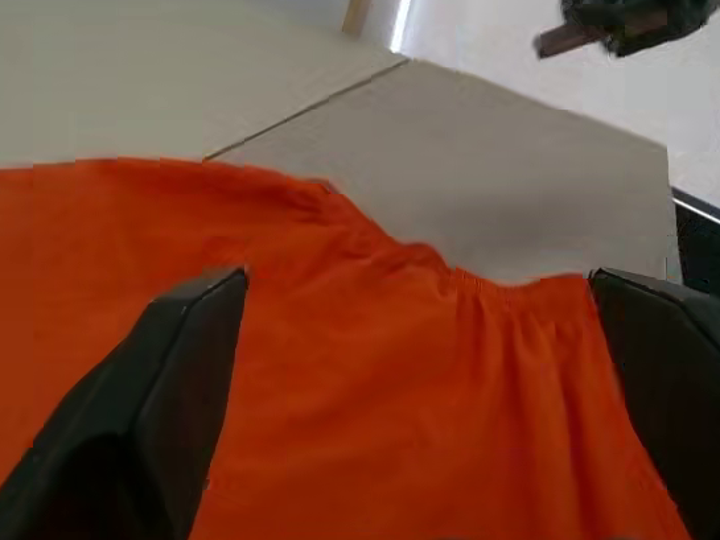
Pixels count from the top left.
1. How far away from the viewer does the surface at column 374, row 329 sit? A rough figure will do. Tell me briefly.
About 275 mm.
2. Nearer to camera: the surface at column 669, row 309, or the surface at column 595, row 456? Tell me briefly.
Going with the surface at column 669, row 309.
3. distance from the surface at column 669, row 309 to the surface at column 202, row 240? A rough figure will do. Answer in a sentence.
They're about 258 mm apart.
4. So how far away from us is the surface at column 202, row 240 in this picture? A rough figure will do. Answer in a sentence.
The camera is 297 mm from the surface at column 202, row 240.
5. what's the gap in depth from the surface at column 362, row 526 to the surface at column 579, row 371
A rough figure will do. Tell me briefly.
By about 81 mm.
6. How far does the camera sit from the surface at column 410, row 482? A rough figure will do. Answer in a sentence.
The camera is 217 mm from the surface at column 410, row 482.
7. Now find how far the surface at column 410, row 482 is from the surface at column 595, row 456. A rough figure will do. Tell me briefly.
93 mm or so.
8. how far the surface at column 362, row 526 from the surface at column 374, row 329
A rough figure will do. Tell me briefly.
Close to 101 mm.
